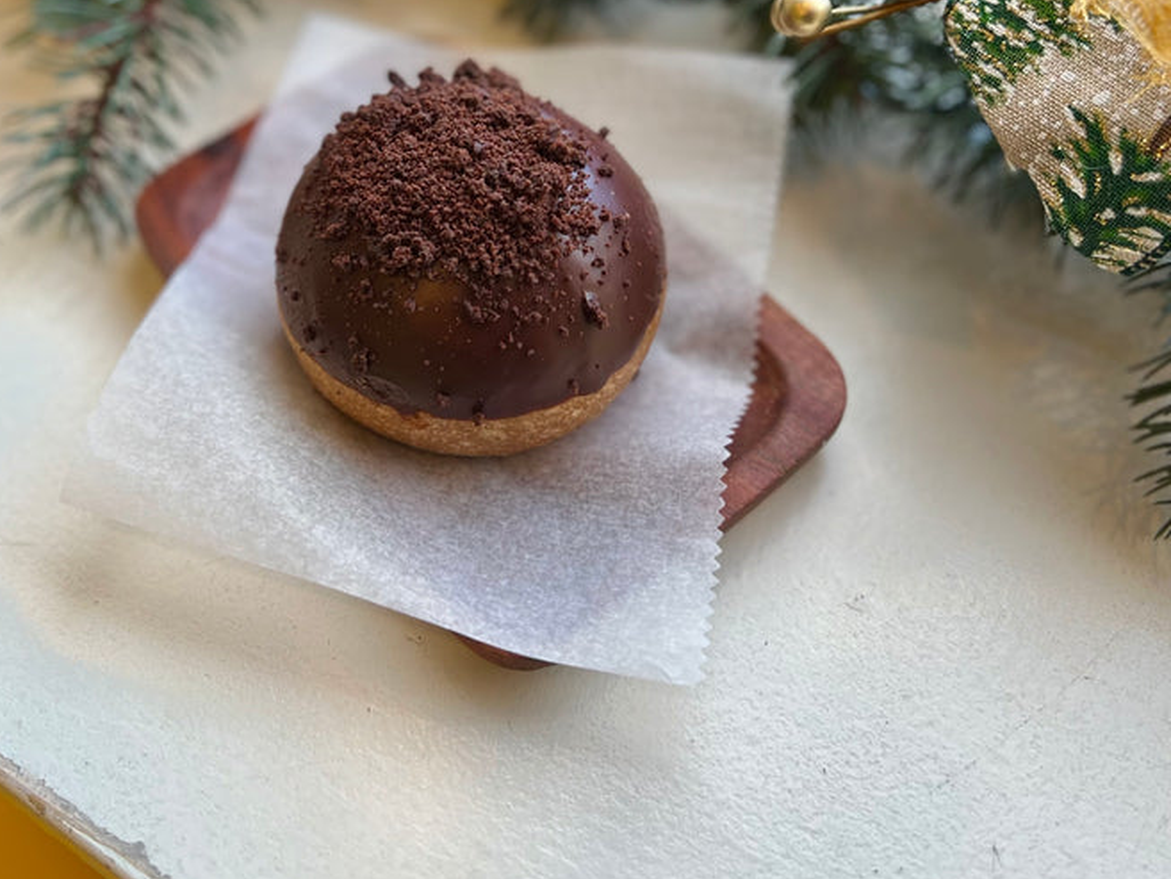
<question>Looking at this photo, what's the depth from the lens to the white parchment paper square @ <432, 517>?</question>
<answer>0.464 meters.</answer>
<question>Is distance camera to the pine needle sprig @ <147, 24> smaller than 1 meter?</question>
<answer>Yes.</answer>
